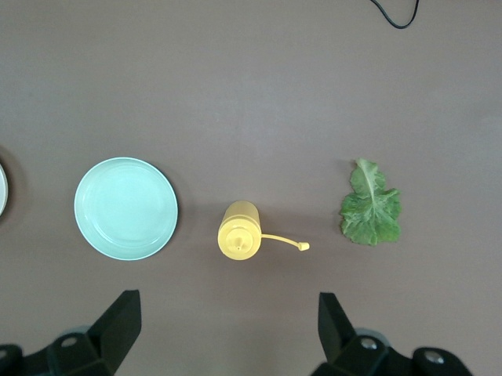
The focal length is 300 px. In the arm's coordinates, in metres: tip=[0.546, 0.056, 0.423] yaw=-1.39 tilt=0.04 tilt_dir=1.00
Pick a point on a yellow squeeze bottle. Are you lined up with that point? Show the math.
Yellow squeeze bottle: at (238, 230)
Going straight down, the gripper lands at: (252, 201)
Error right in the picture ~ -0.015 m
Error up in the picture ~ -0.021 m
Picture right, in the arm's axes = (cos(yaw), sin(yaw)) = (cos(-1.39), sin(-1.39)) = (0.180, -0.984)
Picture up, in the arm's axes = (-sin(yaw), cos(yaw)) = (0.984, 0.180)
Move = error right * picture right + error up * picture up = -0.015 * (0.180, -0.984) + (-0.021) * (0.984, 0.180) = (-0.023, 0.011) m
Goal = tip + move = (0.546, 0.056) + (-0.023, 0.011) = (0.523, 0.067) m
Length of the move = sqrt((-0.023)**2 + 0.011**2) = 0.025 m
Lined up (within 0.02 m)? 0.025 >= 0.02, so no
